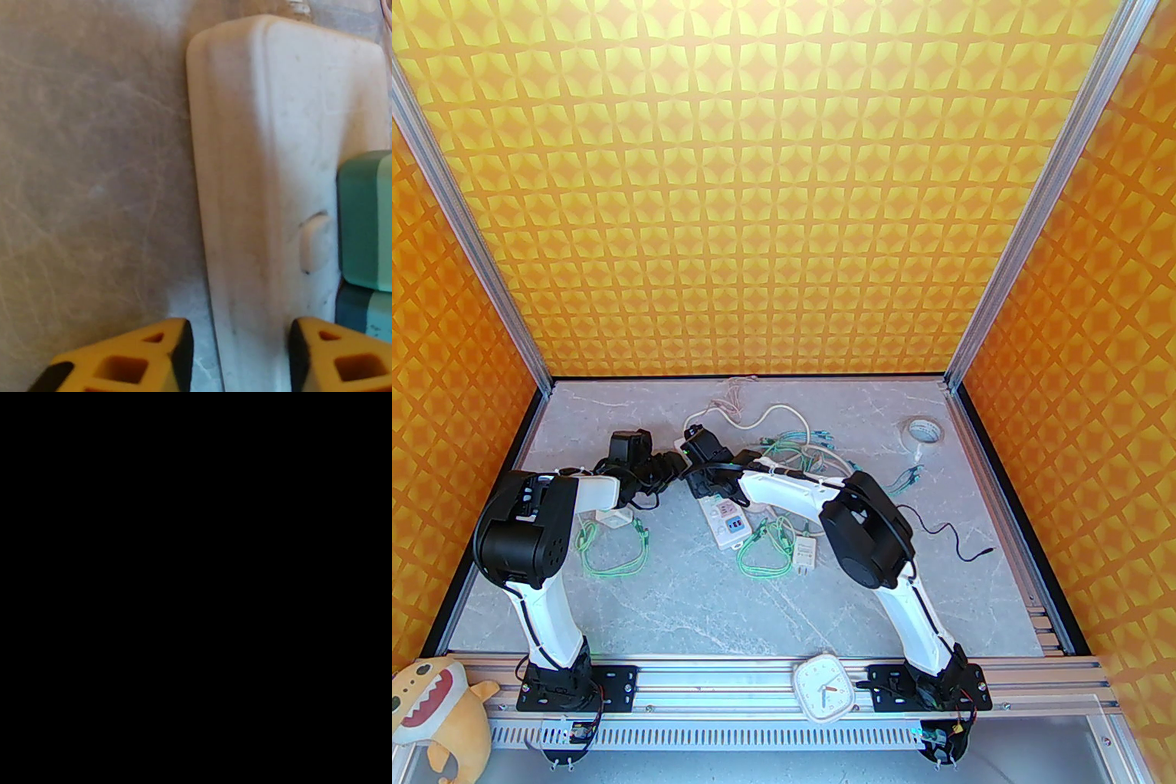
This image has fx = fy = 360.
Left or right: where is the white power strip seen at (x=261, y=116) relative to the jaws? right
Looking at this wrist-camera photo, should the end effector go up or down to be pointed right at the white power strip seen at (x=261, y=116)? up
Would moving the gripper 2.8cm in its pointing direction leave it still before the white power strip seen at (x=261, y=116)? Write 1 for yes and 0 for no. 0
